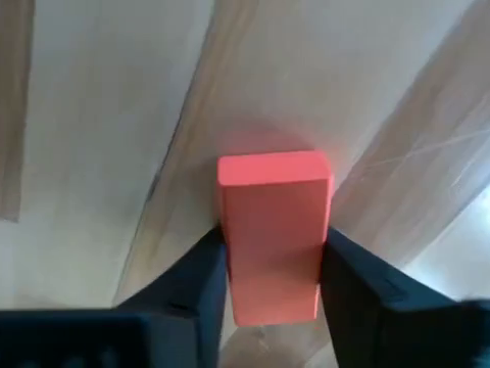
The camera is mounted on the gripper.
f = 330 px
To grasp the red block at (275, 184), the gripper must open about 2.7 cm.
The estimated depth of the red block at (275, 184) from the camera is 8.2 cm.
